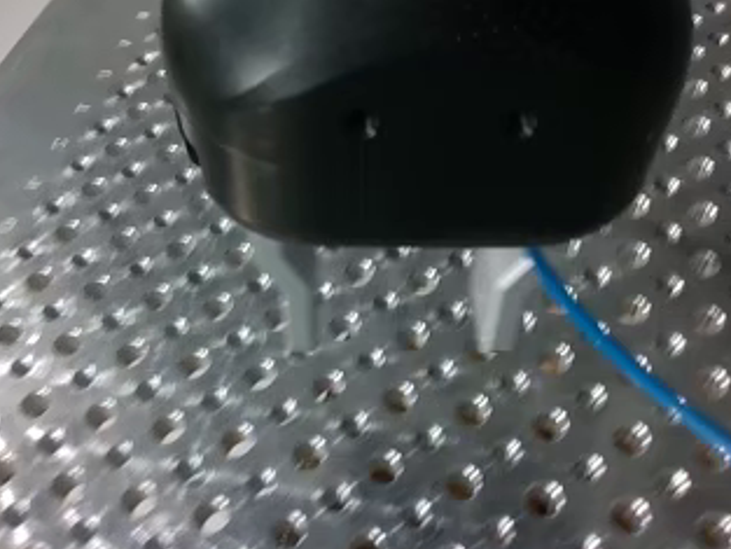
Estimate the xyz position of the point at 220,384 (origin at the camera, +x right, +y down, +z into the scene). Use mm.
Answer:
(-41, 31, 200)

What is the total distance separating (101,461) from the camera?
188 mm

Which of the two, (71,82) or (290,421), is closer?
(290,421)

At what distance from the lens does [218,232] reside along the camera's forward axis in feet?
0.769

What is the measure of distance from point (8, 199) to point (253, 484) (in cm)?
14.2

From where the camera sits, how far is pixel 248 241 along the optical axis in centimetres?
23.1

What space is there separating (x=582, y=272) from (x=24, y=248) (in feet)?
0.589

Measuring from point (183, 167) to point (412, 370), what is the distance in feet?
0.377

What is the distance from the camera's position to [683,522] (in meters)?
0.172

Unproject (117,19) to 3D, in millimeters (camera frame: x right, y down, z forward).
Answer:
(-107, -110, 309)

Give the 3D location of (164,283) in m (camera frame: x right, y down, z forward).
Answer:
(-0.063, 0.003, 0.222)

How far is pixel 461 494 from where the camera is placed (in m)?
0.178

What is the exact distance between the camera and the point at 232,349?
0.679 ft

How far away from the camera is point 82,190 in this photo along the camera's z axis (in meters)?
0.249

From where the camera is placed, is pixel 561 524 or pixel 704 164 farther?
pixel 704 164

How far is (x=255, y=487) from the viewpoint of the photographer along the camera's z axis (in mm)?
182

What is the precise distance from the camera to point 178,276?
0.735ft

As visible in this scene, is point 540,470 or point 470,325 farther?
point 470,325

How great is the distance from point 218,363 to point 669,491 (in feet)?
0.407

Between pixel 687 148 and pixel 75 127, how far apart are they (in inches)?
8.64

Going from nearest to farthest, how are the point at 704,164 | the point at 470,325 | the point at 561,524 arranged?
the point at 561,524 < the point at 470,325 < the point at 704,164

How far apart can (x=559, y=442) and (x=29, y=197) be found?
0.193 m

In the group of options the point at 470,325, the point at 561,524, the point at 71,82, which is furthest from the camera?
the point at 71,82
